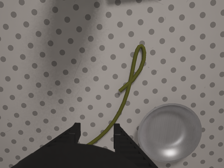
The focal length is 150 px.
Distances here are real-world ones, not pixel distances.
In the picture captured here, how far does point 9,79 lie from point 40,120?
3.06 inches

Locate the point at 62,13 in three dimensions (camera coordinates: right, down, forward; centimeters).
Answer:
(-7.0, -9.8, 20.8)

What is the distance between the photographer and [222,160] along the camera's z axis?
0.252 m

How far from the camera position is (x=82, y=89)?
0.748 feet

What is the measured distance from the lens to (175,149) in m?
0.237

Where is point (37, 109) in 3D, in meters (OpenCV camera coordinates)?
(-0.117, 0.040, 0.233)

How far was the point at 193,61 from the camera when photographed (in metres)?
0.222

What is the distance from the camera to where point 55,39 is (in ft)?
0.704

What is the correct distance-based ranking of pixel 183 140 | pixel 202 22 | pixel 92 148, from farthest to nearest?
pixel 183 140 > pixel 202 22 > pixel 92 148

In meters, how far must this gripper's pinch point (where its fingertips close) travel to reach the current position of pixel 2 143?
0.211

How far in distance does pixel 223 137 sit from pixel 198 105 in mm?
73

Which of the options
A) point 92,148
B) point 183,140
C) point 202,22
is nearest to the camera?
point 92,148

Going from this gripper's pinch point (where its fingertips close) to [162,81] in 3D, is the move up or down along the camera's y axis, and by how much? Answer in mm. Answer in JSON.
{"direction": "up", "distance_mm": 42}

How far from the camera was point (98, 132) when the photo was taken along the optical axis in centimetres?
24.1

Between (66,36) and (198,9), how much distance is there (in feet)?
0.625

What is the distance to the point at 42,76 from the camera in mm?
224

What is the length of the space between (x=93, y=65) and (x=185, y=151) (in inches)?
7.61

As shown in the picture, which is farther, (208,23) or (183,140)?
(183,140)

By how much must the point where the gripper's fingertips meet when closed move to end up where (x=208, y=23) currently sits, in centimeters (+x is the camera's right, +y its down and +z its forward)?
(15.1, -12.4, 8.6)

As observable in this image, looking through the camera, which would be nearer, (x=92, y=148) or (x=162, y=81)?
(x=92, y=148)

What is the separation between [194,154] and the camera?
24.9cm

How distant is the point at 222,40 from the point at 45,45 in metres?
0.257

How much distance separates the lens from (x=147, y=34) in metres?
0.214

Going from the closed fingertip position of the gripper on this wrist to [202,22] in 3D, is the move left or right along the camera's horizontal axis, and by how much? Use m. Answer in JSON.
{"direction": "right", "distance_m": 0.141}

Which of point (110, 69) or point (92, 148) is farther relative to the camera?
point (110, 69)

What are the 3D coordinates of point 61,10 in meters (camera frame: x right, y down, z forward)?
(-0.070, -0.102, 0.208)

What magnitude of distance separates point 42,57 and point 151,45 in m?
0.160
